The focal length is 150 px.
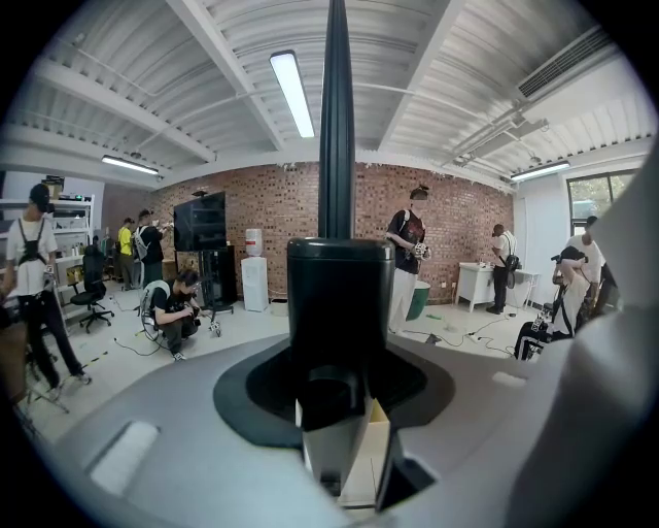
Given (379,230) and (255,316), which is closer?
(255,316)

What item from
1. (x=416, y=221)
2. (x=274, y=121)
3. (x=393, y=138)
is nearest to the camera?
(x=416, y=221)

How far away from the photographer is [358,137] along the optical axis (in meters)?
2.053

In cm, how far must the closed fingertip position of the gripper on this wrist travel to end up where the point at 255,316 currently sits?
229.2

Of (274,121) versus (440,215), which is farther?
(440,215)

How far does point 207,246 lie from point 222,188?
134.1cm

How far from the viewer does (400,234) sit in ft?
4.701

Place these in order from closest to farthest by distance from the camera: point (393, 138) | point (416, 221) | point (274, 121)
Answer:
point (416, 221), point (274, 121), point (393, 138)

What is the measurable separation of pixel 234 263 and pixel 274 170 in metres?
1.650

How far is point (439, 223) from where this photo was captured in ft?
7.341

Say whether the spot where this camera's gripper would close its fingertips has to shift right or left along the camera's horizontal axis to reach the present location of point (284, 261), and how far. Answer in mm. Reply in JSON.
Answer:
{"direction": "left", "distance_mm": 747}

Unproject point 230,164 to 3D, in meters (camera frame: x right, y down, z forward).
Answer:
(-1.763, -1.698, 2.165)

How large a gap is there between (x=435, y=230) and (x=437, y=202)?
1.532 ft

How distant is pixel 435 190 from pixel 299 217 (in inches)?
88.87

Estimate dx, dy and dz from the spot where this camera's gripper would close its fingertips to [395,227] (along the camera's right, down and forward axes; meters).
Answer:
(0.622, -0.394, 1.336)

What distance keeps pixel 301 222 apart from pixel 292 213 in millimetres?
183

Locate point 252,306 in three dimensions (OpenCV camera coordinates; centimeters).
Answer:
(-117.4, 66.6, 212.9)

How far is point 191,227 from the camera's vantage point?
157.8 centimetres

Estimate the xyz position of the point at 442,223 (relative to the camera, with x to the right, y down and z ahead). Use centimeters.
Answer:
(183.6, -64.6, 223.5)

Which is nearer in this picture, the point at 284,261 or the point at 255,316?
the point at 255,316

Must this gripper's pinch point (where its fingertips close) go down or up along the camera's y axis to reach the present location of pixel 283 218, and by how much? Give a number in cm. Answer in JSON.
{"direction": "up", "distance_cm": 73.2}

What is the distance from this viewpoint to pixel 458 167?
6.749 feet

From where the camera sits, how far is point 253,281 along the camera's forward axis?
2.074m

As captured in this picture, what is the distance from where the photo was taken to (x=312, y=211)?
2.278 m

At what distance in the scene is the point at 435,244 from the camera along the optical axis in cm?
229.3

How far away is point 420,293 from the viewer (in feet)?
6.213

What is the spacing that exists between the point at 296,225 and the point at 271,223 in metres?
0.402
